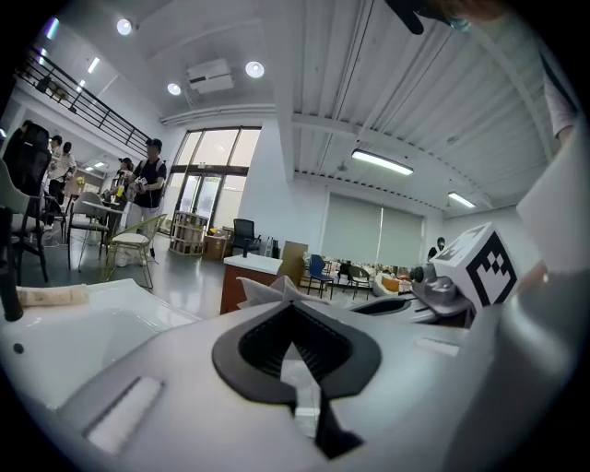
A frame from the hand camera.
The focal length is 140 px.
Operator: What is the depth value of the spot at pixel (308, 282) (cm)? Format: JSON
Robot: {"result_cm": 323.3}
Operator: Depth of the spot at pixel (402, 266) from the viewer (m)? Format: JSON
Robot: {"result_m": 3.647}
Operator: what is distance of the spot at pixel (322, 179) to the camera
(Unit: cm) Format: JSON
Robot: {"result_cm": 361.4}
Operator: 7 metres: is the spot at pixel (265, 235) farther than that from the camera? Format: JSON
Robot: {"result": false}
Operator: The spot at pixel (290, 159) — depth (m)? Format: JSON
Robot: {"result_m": 2.668}
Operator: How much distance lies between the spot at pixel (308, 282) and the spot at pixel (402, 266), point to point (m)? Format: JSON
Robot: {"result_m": 3.144}
